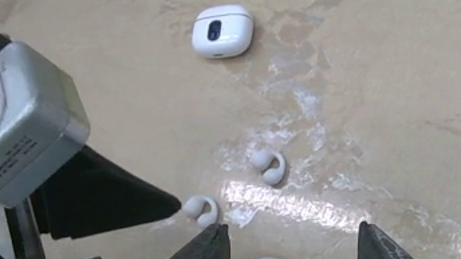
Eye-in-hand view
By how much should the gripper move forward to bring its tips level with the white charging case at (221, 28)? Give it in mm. 285
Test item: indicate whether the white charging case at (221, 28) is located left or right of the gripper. left
